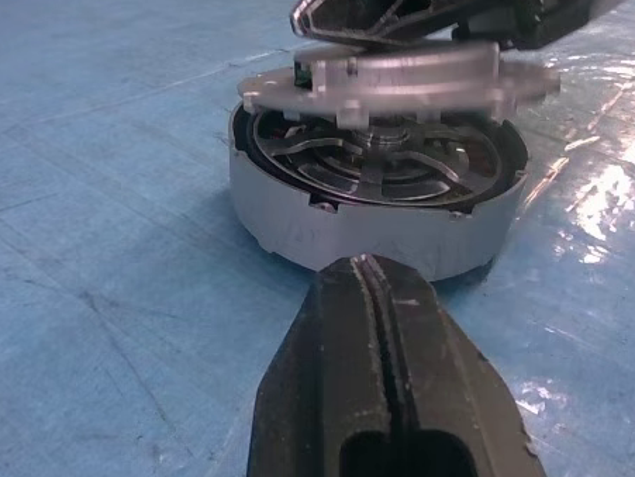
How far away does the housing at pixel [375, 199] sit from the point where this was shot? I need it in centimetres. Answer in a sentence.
I'd estimate 15.1 centimetres.
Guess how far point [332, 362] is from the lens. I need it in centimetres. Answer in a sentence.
The camera is 6.6 centimetres from point [332, 362].
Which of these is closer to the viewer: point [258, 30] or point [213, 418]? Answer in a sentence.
Pretty sure it's point [213, 418].
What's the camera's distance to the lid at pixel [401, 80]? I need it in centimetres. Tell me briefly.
Estimated at 14.3 centimetres.
